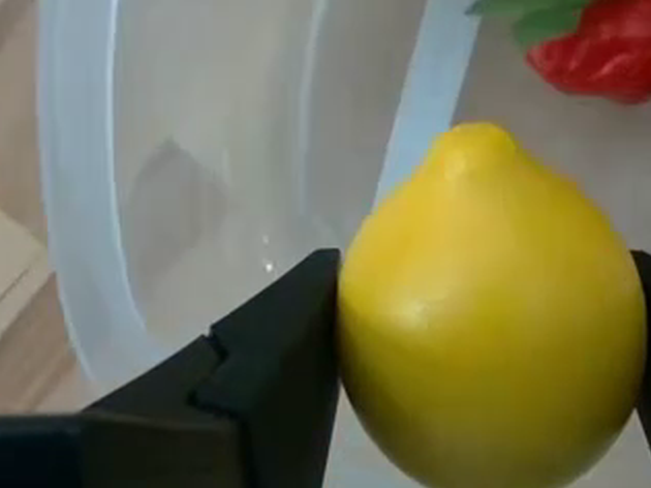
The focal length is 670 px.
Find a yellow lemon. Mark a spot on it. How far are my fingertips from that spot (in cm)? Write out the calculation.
Where the fingertips would meet: at (479, 281), depth ≈ 11.0 cm
Yellow lemon: at (492, 311), depth ≈ 7.8 cm
Forward = object depth - fingertip depth = 7.8 - 11.0 = -3.2 cm
Right of the fingertips ≈ -0.1 cm
Down from the fingertips ≈ -0.2 cm
Total distance = sqrt(forward^2 + right^2 + down^2) = sqrt((-3.2)^2 + (-0.1)^2 + (-0.2)^2) = 3.2 cm
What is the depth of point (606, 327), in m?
0.081
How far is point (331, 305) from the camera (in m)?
0.094
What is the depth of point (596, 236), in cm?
8.6
